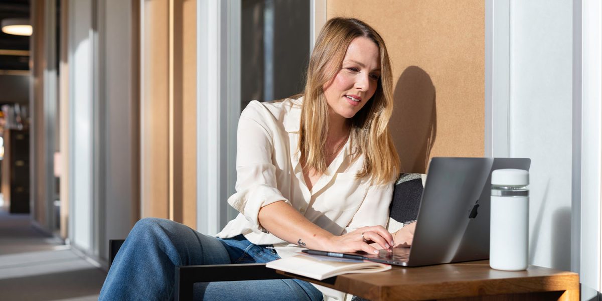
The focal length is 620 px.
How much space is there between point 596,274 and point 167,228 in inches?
41.6

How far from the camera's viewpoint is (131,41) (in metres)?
4.59

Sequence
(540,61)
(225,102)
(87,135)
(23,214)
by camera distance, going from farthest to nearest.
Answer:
1. (23,214)
2. (87,135)
3. (225,102)
4. (540,61)

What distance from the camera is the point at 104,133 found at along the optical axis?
5191 millimetres

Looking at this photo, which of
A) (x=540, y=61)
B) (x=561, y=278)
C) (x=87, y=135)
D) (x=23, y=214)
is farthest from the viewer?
(x=23, y=214)

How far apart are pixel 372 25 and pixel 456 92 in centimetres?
57

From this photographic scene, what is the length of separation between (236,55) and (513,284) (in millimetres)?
2413

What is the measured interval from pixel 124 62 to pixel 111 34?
343 millimetres

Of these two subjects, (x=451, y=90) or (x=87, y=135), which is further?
(x=87, y=135)

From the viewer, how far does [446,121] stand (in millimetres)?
1896

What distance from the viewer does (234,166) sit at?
3291 mm

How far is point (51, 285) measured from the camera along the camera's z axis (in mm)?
4207

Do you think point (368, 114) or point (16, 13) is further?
point (16, 13)

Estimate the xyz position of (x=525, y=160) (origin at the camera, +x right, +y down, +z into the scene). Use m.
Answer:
(0.48, 0.02, 1.31)

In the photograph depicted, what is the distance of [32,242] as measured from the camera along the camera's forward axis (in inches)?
268

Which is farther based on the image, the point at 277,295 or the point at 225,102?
the point at 225,102

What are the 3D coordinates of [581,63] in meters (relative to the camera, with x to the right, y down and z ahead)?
(0.65, -0.20, 1.42)

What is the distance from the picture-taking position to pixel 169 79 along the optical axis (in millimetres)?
3961

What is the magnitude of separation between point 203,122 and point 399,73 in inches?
61.6

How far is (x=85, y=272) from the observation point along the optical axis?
4.77m

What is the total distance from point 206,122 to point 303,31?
2.55ft

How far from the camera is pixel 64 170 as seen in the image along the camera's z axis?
22.0 feet

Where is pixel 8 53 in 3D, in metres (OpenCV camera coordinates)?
(-7.36, -2.45, 15.52)
